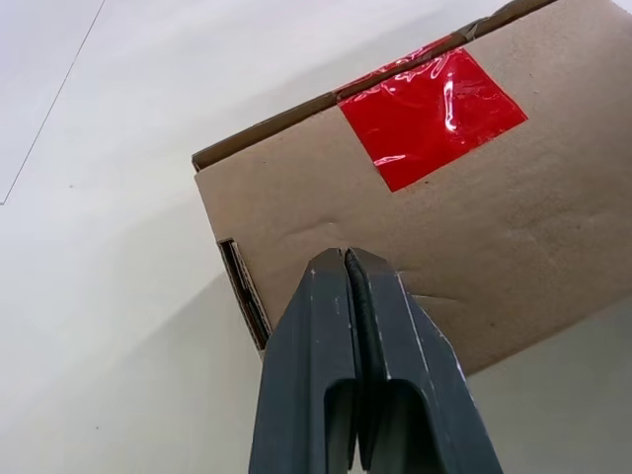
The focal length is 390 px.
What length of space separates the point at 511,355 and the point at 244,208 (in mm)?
77

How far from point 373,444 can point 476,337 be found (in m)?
0.039

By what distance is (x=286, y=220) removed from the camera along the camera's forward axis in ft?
0.353

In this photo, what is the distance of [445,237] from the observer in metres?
0.098

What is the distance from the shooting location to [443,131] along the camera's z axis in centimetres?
11.0

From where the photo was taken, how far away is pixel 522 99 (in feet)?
0.357

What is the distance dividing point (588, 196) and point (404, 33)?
139 mm

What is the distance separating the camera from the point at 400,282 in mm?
76

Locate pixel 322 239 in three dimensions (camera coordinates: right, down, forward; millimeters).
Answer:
(2, 0, 104)

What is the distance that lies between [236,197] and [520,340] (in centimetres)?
8.1

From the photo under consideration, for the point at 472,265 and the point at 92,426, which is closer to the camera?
the point at 472,265

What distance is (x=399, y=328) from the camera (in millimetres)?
63

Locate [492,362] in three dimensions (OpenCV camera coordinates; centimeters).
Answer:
(4.1, 2.9, 8.9)

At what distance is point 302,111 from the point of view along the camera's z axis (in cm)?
12.0

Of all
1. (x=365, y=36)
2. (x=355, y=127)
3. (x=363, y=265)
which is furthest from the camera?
(x=365, y=36)

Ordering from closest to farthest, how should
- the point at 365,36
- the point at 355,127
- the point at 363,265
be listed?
the point at 363,265 < the point at 355,127 < the point at 365,36

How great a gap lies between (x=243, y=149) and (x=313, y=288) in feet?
0.207

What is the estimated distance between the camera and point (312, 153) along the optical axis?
0.114 meters

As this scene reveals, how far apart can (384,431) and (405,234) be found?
52 mm

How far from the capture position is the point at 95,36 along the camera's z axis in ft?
0.808

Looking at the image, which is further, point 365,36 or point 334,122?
point 365,36

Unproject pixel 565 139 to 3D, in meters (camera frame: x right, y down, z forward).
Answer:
(0.065, -0.026, 0.101)

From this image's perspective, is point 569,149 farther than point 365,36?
No
